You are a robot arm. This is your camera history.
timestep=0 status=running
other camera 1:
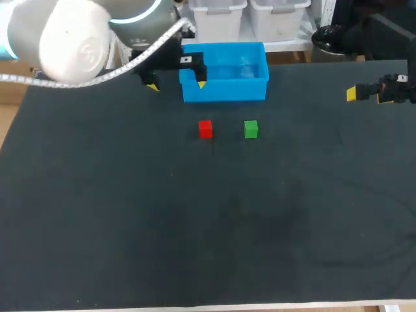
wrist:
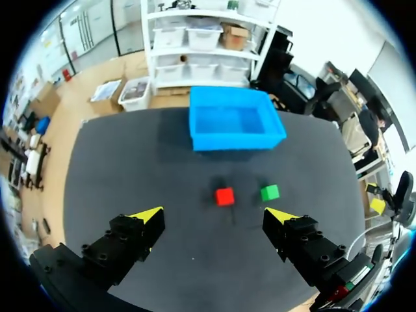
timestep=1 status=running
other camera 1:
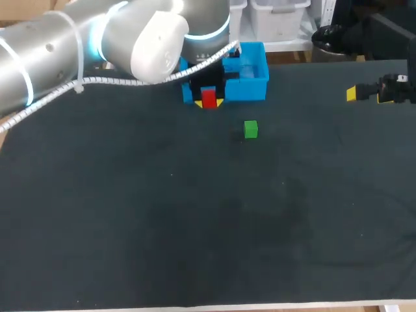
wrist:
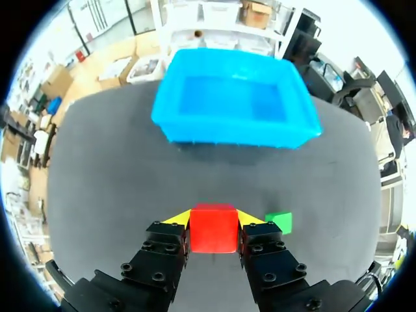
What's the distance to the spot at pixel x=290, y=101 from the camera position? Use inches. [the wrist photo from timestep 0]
37.8 inches.
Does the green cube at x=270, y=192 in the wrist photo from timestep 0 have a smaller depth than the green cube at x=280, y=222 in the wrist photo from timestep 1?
No.
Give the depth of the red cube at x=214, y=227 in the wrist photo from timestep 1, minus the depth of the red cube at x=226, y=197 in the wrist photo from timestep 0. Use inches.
-6.9 inches.
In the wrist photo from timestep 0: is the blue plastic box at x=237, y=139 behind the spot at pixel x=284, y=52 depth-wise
No.
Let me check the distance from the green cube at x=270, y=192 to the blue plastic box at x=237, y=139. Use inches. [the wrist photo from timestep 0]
5.5 inches.
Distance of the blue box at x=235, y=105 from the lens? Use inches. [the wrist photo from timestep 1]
9.2 inches.
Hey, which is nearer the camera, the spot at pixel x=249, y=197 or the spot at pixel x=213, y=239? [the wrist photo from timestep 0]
The spot at pixel x=213, y=239.
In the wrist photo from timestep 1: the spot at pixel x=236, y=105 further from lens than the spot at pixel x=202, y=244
Yes.
